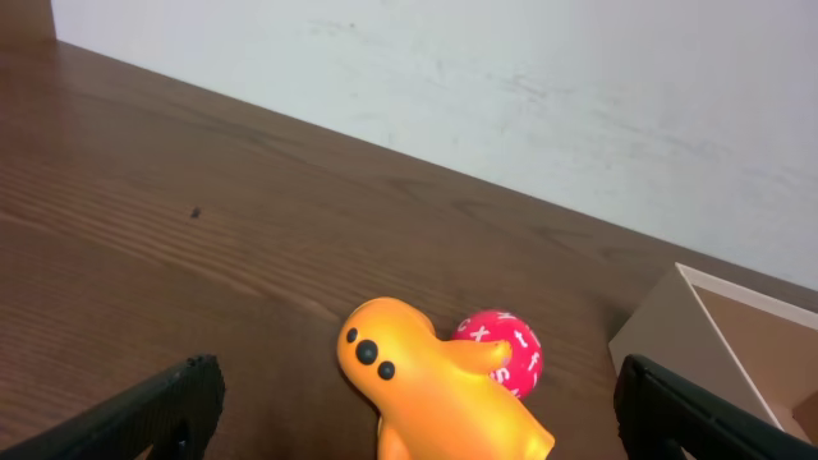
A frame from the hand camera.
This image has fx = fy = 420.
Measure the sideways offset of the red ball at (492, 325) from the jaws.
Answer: 5.4 centimetres right
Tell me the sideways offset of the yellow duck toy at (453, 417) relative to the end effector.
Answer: 2.2 centimetres right
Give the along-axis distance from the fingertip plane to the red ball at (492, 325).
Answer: 15.1 centimetres
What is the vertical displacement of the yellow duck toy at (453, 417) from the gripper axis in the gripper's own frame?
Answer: 11.1 centimetres down
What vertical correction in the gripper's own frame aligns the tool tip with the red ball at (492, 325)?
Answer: 10.6 centimetres down
